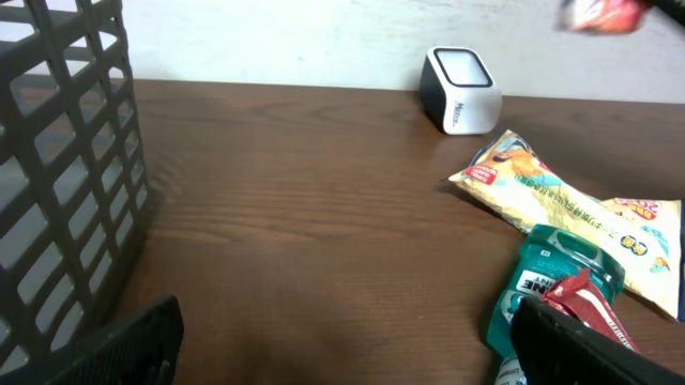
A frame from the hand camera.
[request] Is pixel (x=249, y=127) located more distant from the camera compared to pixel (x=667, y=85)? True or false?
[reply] False.
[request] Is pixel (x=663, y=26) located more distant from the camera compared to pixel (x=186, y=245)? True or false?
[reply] True.
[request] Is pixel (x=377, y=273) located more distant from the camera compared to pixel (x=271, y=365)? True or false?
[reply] True.
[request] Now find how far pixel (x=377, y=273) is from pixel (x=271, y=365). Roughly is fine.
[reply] 0.11 metres
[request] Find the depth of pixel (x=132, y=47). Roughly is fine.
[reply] The depth is 0.51 metres.
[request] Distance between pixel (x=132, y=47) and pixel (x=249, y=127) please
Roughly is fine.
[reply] approx 0.24 metres
